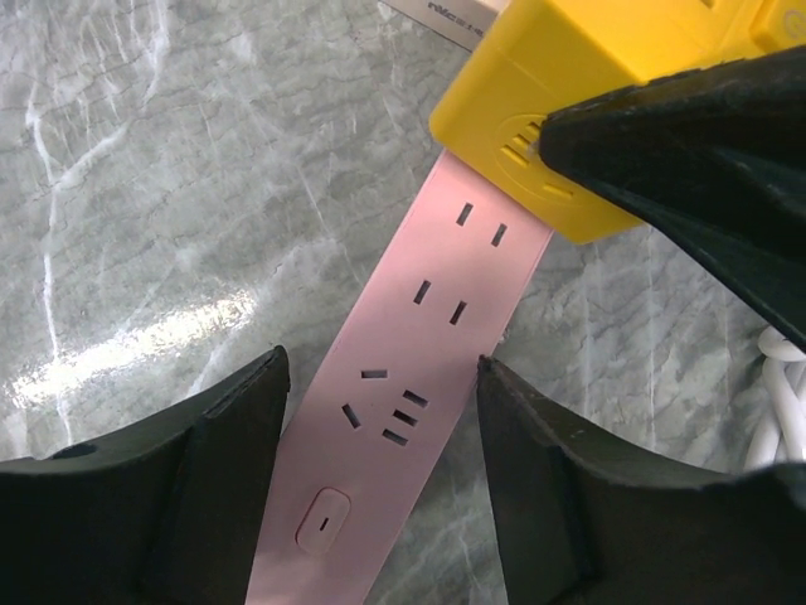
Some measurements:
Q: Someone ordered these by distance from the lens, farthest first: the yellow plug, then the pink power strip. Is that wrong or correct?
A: Wrong.
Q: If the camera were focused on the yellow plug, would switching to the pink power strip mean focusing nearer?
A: No.
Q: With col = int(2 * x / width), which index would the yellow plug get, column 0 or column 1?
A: Column 1.
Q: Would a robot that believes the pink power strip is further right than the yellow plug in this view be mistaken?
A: Yes.
